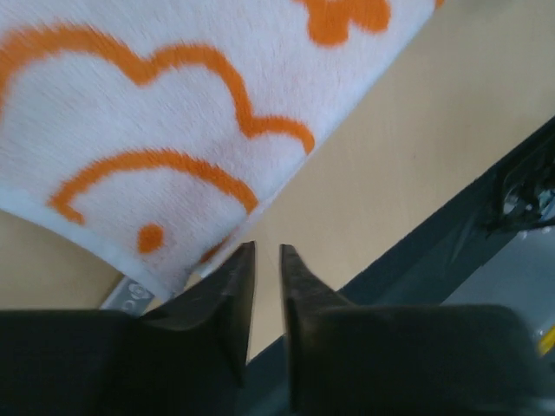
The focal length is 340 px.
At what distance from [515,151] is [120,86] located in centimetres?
32.7

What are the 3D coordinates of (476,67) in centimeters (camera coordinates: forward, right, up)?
(22.3, 13.1, 9.7)

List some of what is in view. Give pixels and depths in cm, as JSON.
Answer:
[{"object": "white flower towel", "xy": [173, 130], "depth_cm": 12.7}]

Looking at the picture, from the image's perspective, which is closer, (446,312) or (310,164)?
(446,312)

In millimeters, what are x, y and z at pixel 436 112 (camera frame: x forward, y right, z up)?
(219, 102, 65)

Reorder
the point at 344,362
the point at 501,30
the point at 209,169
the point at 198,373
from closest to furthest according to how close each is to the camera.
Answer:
the point at 344,362 < the point at 198,373 < the point at 209,169 < the point at 501,30

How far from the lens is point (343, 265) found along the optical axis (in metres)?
0.228

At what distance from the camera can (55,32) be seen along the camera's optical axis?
0.099 meters

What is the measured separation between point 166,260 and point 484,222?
1.005 ft

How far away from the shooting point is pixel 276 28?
0.431ft

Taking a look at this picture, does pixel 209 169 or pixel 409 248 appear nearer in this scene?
pixel 209 169

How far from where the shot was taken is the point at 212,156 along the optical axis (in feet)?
0.446

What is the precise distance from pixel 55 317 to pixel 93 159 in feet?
0.321

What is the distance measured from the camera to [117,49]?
110 mm

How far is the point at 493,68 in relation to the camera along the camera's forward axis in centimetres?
23.5

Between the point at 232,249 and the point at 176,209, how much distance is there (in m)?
0.042

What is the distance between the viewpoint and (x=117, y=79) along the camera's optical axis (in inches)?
4.47

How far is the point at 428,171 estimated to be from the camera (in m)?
0.240
